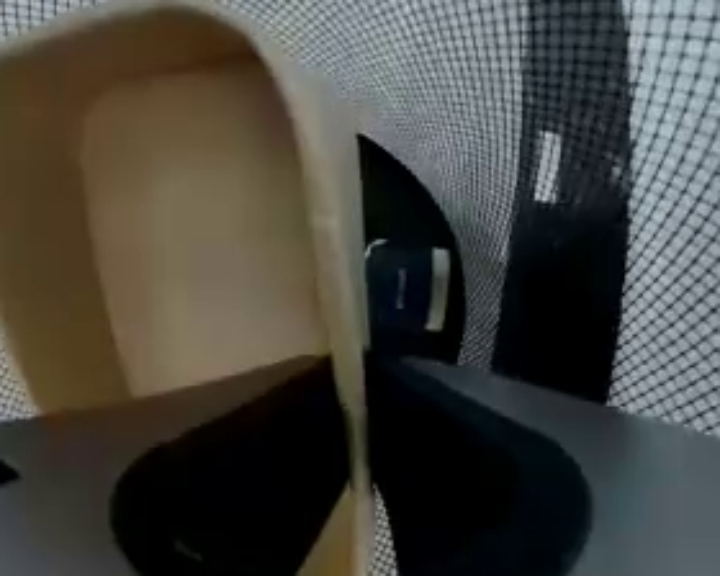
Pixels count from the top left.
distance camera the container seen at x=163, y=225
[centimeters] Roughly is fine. Approximately 13 centimeters
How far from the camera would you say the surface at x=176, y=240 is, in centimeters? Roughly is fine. Approximately 13 centimeters
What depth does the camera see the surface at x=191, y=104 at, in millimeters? Approximately 112 millimeters
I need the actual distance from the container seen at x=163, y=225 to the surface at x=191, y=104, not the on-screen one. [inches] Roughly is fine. Approximately 2 inches
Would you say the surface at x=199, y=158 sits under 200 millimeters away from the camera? Yes
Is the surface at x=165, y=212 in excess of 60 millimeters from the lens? Yes
